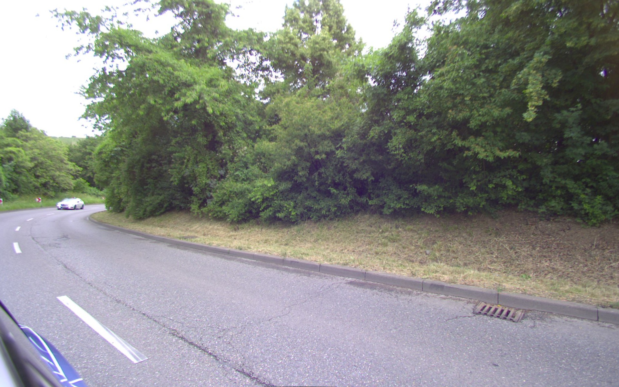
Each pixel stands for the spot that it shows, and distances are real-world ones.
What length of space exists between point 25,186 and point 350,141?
2047 inches

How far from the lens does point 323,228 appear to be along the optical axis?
8.96 m

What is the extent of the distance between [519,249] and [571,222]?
1114mm

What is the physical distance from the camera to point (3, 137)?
4143cm

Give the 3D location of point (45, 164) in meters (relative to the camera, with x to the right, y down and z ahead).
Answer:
(-38.53, -4.00, 47.86)

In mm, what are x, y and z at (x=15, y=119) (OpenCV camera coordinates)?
(-43672, -10651, 48583)

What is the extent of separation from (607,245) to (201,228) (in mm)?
11766

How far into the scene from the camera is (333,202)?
9040 millimetres

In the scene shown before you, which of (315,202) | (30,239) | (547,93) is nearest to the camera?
(547,93)

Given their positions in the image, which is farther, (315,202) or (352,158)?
(315,202)

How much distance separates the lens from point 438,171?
751cm

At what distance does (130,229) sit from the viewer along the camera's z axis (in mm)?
14580

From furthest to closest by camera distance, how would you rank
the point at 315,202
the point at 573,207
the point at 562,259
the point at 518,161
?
the point at 315,202
the point at 518,161
the point at 573,207
the point at 562,259

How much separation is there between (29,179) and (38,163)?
216 inches

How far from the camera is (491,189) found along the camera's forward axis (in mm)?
6845

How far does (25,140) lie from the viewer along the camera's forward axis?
160 feet

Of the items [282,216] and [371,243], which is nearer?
[371,243]

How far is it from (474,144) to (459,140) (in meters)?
0.25

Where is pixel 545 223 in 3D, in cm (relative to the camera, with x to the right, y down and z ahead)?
(459, 57, 612)

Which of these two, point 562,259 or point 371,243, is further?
point 371,243

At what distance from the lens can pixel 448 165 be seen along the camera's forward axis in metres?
6.71

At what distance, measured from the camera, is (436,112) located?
6.91 meters

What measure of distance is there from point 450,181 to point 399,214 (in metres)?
1.40
